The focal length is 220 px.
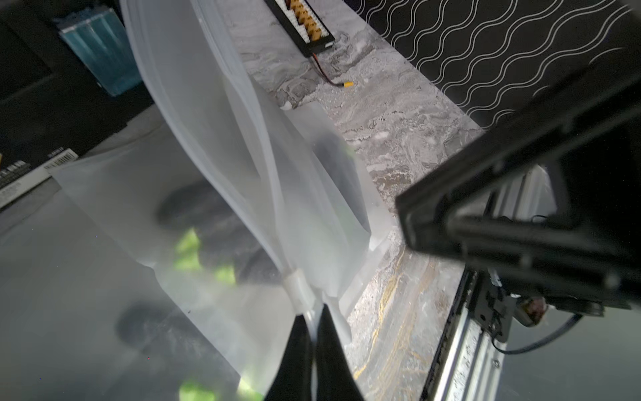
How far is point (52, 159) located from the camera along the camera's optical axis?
0.24 m

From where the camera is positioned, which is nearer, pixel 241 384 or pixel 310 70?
pixel 241 384

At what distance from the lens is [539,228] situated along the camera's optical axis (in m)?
0.08

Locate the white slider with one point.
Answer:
[297, 281]

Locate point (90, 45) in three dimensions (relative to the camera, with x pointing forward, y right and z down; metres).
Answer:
(0.192, -0.194, -0.115)

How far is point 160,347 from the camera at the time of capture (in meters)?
0.24

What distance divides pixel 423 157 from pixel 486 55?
233 mm

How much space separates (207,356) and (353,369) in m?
0.18

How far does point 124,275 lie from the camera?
0.25 metres

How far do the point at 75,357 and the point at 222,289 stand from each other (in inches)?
5.48

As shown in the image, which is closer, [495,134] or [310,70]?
[495,134]

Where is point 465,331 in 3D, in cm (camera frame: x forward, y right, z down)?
(34.8, 23.4, 20.7)

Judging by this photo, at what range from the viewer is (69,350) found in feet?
0.72

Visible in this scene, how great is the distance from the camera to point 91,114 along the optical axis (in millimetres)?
241

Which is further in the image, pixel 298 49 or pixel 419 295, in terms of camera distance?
pixel 298 49

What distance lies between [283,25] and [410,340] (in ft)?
1.72

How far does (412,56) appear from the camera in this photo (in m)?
0.52

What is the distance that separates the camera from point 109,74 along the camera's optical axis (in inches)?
8.67
